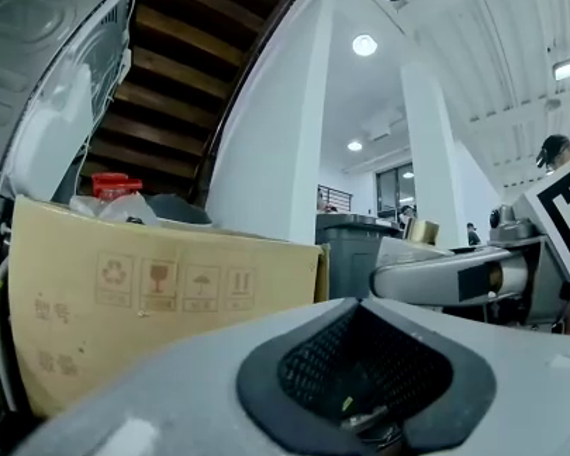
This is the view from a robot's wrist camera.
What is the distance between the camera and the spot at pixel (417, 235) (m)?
roughly 0.161 m
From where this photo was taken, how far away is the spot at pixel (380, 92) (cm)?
roughly 405.9 cm
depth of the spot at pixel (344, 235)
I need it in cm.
roughly 90.4 cm
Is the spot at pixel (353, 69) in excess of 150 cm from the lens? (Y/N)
Y
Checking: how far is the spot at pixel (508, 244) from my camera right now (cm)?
roughly 9.5 cm
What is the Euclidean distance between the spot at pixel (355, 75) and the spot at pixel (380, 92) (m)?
roughly 0.857 m
